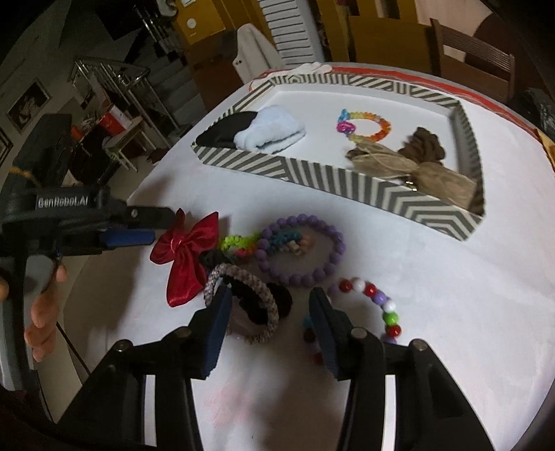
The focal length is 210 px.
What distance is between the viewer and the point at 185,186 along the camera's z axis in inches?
10.67

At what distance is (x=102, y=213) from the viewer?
0.09m

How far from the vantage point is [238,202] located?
0.22 meters

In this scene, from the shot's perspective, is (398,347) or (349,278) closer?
(398,347)

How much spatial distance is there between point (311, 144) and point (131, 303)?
28.1 centimetres

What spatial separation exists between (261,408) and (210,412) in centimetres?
4.5

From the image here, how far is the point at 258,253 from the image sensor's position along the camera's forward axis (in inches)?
6.48

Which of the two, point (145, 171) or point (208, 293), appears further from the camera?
point (145, 171)

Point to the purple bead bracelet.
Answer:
[304, 249]

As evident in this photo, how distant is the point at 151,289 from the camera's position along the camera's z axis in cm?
20.1

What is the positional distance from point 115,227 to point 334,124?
26.8 centimetres

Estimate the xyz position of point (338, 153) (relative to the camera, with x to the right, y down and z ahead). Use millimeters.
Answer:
(77, -92, 212)

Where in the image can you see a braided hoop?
(268, 305)

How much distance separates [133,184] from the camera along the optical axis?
204.7 cm

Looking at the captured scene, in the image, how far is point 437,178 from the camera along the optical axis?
0.12 meters

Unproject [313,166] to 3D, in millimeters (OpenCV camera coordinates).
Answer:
(37, -59, 167)

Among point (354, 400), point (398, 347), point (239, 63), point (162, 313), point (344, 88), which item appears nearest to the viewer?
point (354, 400)

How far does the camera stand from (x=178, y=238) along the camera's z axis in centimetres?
19.1

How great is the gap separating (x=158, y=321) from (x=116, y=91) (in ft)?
9.79
